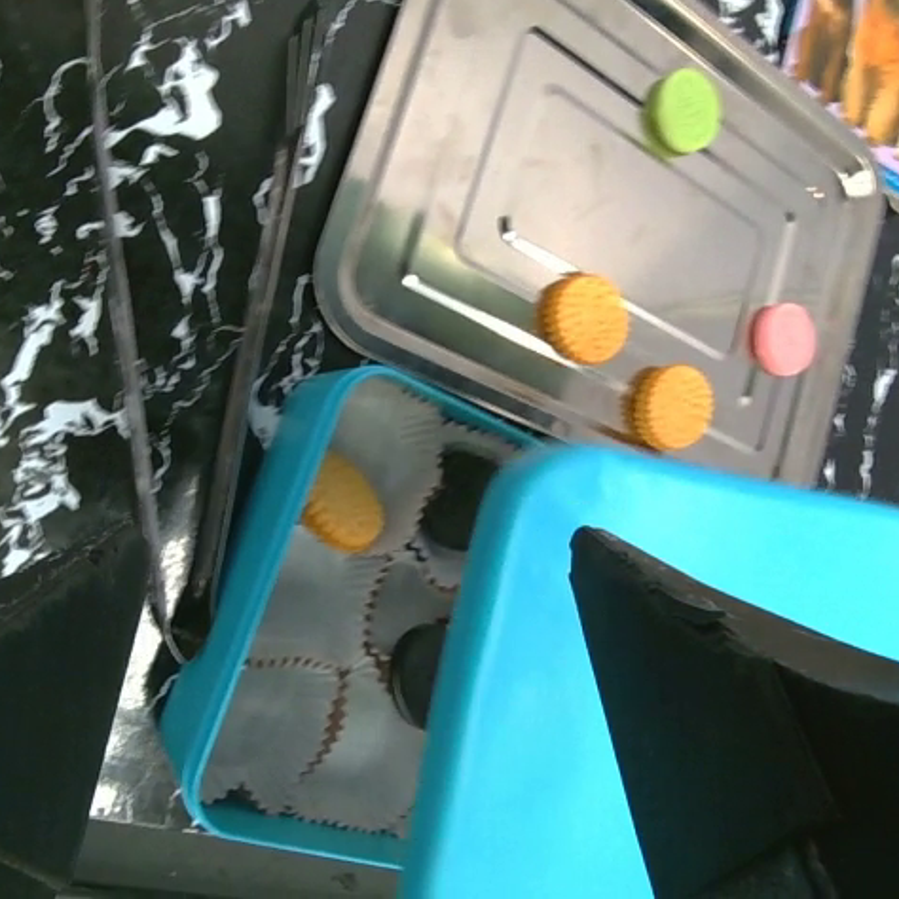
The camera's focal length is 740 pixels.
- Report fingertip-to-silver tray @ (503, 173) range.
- 27.8cm
